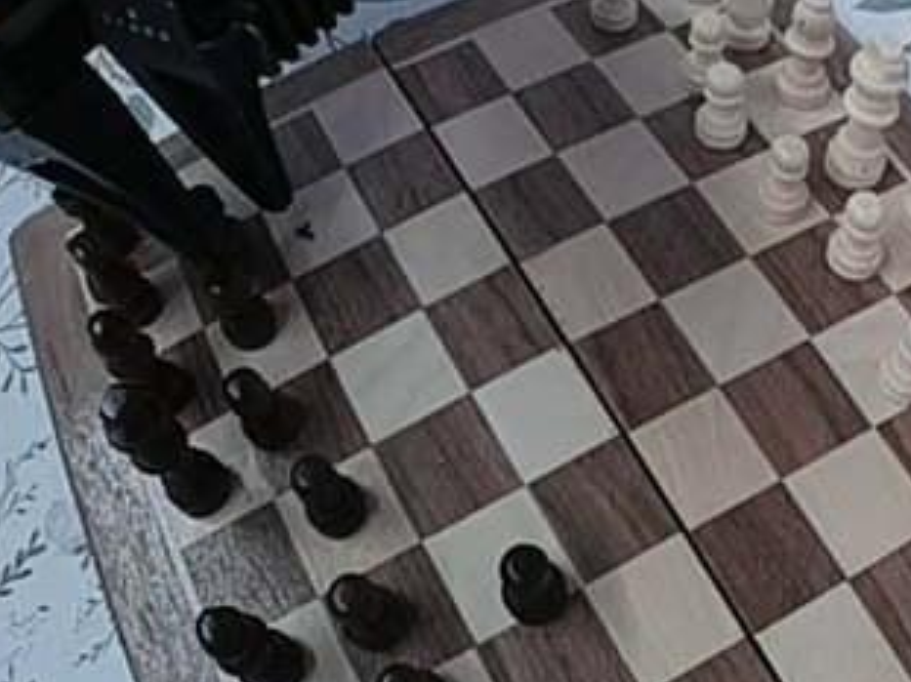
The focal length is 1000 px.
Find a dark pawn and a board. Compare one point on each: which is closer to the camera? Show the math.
Dark pawn: pixel (534, 595), depth ~ 23.0 cm
Board: pixel (555, 343), depth ~ 26.8 cm
Compare the depths: 23.0 < 26.8
Answer: dark pawn
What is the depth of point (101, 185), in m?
0.23
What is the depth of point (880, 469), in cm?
24.9
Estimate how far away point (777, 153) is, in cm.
26.1
